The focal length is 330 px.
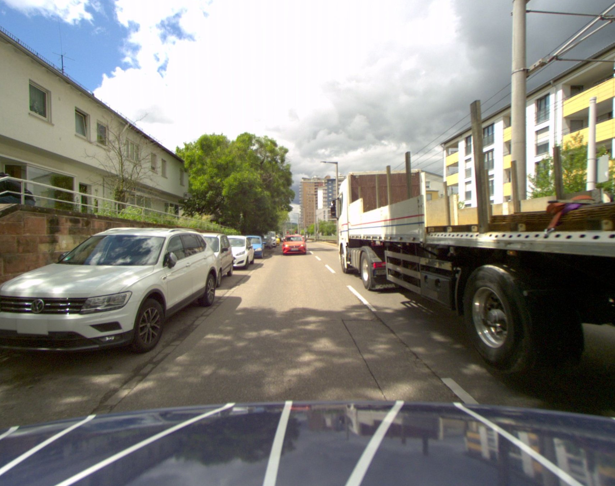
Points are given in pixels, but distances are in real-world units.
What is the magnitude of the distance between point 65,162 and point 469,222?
15.7 m

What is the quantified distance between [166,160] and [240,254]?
15115 mm

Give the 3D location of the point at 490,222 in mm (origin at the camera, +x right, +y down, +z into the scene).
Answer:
(3957, -440, 7419)

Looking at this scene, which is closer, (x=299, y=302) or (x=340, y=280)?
(x=299, y=302)

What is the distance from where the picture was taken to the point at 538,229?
599 cm

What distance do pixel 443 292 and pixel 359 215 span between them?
4.77m

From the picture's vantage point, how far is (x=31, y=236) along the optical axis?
539 centimetres

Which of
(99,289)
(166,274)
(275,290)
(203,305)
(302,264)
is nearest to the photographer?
(99,289)

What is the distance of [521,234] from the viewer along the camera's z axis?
645 cm

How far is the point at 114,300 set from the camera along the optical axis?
3.74 m

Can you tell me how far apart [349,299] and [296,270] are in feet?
20.2

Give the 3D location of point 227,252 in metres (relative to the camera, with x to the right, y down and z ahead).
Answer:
(-2.79, 0.33, 11.14)

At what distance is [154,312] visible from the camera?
14.9 ft

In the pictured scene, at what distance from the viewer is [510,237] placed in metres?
6.38

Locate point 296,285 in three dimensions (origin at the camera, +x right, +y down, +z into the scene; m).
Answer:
(-0.41, 1.41, 11.10)

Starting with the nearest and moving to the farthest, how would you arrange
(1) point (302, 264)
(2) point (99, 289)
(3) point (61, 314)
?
(3) point (61, 314)
(2) point (99, 289)
(1) point (302, 264)

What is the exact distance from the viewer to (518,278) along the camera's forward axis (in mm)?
2796

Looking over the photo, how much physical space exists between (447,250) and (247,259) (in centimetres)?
1098

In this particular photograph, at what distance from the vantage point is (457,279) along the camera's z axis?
4608 millimetres

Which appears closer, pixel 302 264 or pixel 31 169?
pixel 31 169

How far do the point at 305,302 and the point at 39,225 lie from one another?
5.72 metres

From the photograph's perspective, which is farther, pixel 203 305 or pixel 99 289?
pixel 203 305

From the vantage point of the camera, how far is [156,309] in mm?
4600
